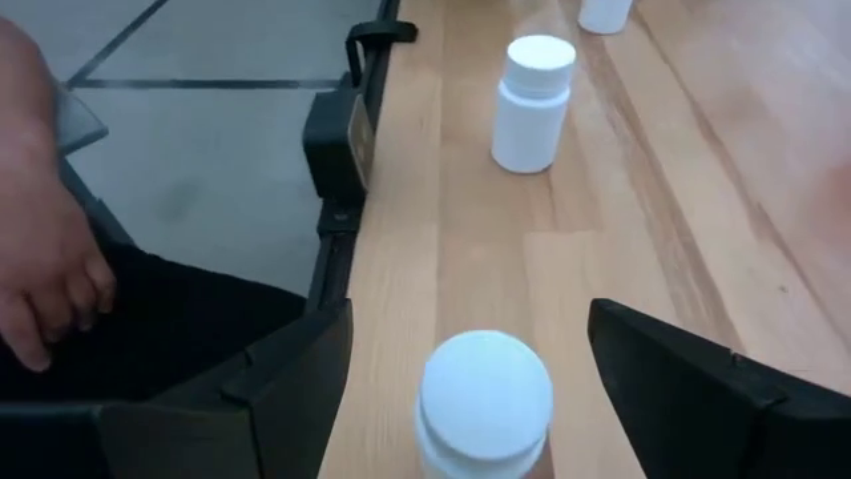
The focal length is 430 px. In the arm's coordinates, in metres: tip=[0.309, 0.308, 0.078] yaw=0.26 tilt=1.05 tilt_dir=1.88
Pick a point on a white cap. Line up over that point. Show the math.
White cap: pixel (484, 409)
Going straight down, the gripper lands at: (467, 353)
Gap right in the image: about 0.004 m
Gap up in the image: about -0.016 m
Image right, in the arm's axes = (cos(yaw), sin(yaw)) = (cos(0.26), sin(0.26)) = (0.966, 0.257)
Image up, in the arm's axes = (-sin(yaw), cos(yaw)) = (-0.257, 0.966)
Move = gap right * image right + gap up * image up = 0.004 * (0.966, 0.257) + (-0.016) * (-0.257, 0.966) = (0.008, -0.014) m
Target = tip + move = (0.309, 0.308) + (0.008, -0.014) = (0.317, 0.294) m
Length of the move = sqrt(0.008^2 + (-0.014)^2) = 0.016 m
Lined up to begin with (within 0.02 m)? 0.016 < 0.02, so yes
